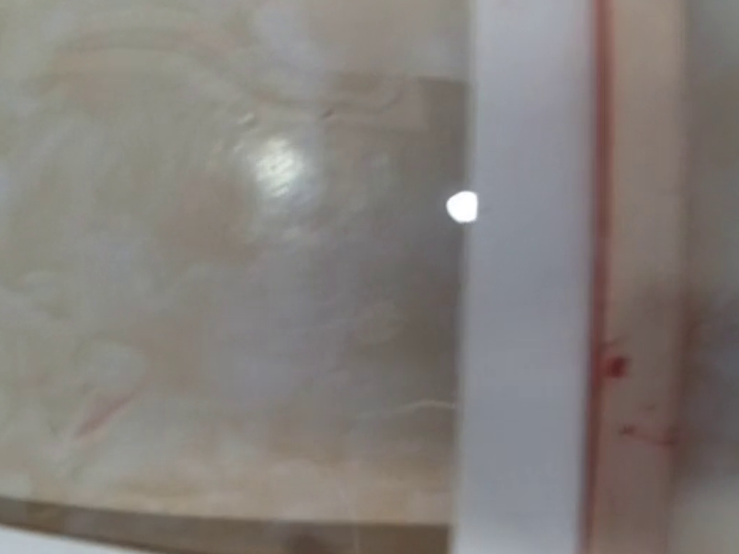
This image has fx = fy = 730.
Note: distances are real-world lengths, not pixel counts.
Judging from the image, how far is the point at (296, 427) from the point at (583, 46)? No need to be exact.
10 cm
How far does the camera sit from the point at (296, 427)? No need to be exact.
16 cm
Give me the range from the camera to the point at (322, 450). No need to be exact.
16 cm
